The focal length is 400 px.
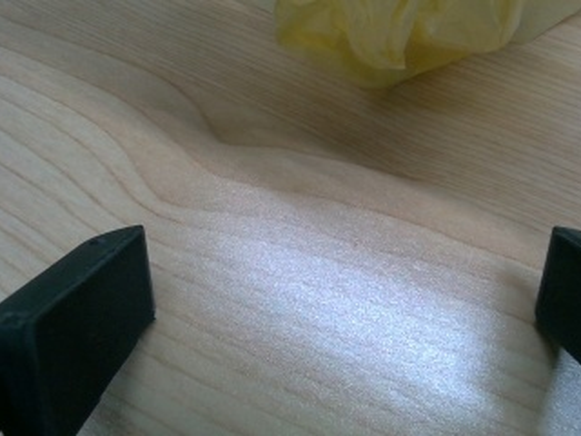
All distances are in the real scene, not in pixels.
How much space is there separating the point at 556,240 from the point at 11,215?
0.14 metres

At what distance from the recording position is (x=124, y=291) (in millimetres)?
77

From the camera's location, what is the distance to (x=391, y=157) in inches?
4.56

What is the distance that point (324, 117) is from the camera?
0.12 m

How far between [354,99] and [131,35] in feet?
0.28

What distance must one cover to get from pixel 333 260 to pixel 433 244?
2.7cm

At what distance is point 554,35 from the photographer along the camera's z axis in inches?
5.31

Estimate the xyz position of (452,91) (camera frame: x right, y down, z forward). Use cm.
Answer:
(5.3, -4.1, 12.6)

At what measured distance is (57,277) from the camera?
2.64 inches

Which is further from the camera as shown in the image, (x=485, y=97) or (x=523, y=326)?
(x=485, y=97)

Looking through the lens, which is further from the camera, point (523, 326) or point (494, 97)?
point (494, 97)

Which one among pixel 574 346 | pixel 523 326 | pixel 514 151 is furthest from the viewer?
pixel 514 151

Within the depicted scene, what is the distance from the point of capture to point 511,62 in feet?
0.43

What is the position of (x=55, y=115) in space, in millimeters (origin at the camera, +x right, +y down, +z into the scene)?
(-75, -33, 128)

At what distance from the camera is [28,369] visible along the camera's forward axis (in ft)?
0.19

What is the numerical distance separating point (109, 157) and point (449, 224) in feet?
0.33

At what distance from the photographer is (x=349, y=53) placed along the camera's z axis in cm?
10.8

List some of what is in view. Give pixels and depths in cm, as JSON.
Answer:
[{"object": "yellow bag", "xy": [405, 31], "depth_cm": 9.8}]
